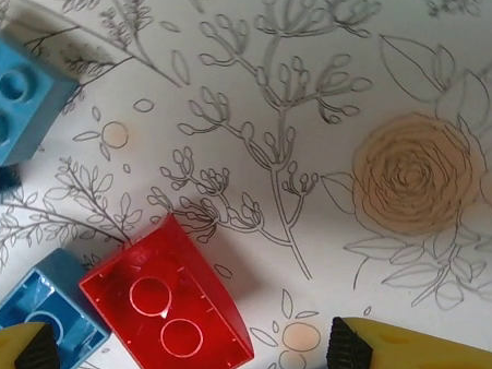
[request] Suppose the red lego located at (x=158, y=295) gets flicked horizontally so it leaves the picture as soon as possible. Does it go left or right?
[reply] left
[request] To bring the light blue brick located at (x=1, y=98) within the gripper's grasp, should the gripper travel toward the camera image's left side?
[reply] yes
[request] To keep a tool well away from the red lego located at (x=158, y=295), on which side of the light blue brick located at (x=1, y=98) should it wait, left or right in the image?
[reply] left
